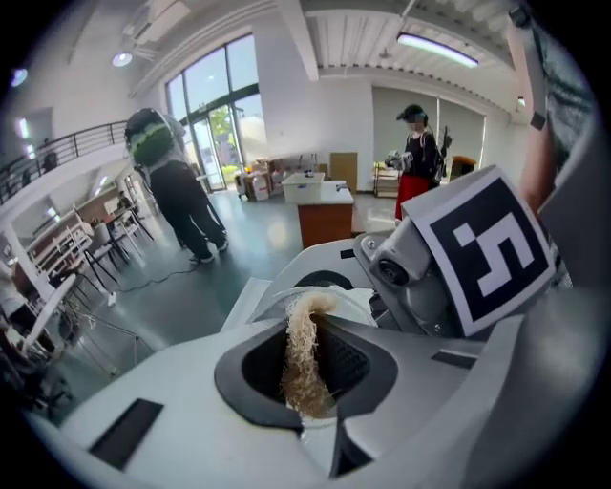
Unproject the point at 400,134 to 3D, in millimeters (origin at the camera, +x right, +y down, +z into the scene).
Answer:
(2235, -2466, 2488)

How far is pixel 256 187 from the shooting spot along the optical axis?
9.087ft

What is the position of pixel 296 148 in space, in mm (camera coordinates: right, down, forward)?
(-153, -2162, 3022)

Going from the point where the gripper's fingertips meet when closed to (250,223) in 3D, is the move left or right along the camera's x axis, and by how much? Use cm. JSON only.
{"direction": "left", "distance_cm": 75.7}

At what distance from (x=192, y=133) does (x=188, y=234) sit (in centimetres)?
450.7

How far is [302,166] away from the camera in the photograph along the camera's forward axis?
9.777ft

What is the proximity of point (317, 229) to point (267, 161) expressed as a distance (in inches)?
107.41

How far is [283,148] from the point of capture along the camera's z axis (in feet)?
10.102

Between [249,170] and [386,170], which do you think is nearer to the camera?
[386,170]

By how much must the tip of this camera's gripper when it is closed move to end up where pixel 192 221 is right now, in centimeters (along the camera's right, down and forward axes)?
(-104.7, -24.5, 105.0)

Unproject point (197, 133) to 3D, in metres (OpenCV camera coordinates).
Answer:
(-3.269, -3.350, 3.232)

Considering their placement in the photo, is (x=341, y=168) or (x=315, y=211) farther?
(x=341, y=168)

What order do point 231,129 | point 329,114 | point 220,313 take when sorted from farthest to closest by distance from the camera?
point 231,129 → point 329,114 → point 220,313

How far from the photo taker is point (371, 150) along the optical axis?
2.754 m

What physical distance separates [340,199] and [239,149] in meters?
3.952

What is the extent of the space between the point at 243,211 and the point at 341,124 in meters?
2.756

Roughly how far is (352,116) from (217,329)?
4013 millimetres

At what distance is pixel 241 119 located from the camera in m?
3.032

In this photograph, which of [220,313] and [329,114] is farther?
[329,114]

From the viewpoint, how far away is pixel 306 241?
1.247 meters

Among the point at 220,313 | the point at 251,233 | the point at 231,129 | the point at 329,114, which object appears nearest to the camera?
the point at 220,313

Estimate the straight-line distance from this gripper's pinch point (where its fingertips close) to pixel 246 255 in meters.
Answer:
1.387

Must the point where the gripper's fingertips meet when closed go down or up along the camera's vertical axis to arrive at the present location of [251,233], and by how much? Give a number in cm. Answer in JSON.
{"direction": "up", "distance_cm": 15.2}

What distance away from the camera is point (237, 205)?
271.6cm

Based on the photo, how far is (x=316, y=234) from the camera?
1.176 m

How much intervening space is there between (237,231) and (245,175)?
1883 millimetres

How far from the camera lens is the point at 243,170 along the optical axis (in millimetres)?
3746
